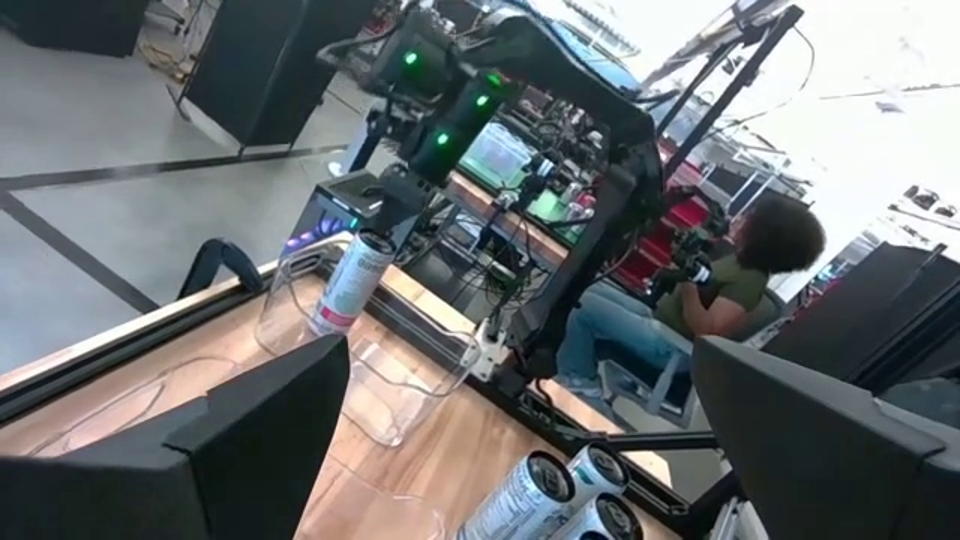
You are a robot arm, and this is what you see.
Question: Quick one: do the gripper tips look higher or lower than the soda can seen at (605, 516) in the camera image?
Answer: higher

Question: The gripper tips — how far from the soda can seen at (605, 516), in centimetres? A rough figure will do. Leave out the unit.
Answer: 40

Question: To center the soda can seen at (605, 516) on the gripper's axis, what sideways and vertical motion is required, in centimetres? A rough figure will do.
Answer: 10 right / 30 down

